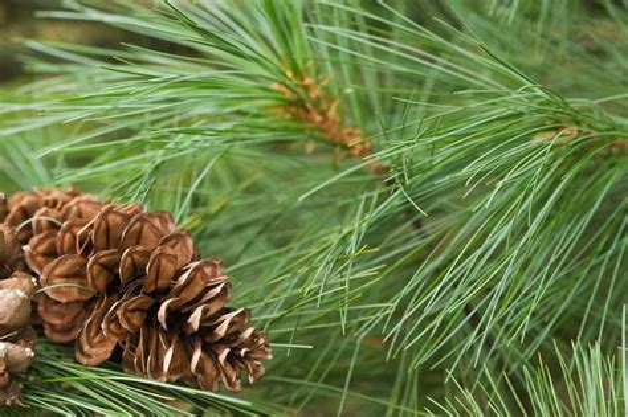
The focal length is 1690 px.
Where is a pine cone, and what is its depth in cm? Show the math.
Position in the image: (137, 294)
Edges: (9, 209), (261, 373)
Size in pixels = √((261 - 9)² + (373 - 209)²) = 301 px
Actual size ≈ 11.5 cm
Depth = focal length · actual size / size in pixels = 1690 · 11.5 / 301 = 64.6 cm
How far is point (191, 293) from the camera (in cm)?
64.5
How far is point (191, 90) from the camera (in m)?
0.722
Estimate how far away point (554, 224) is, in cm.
68.3
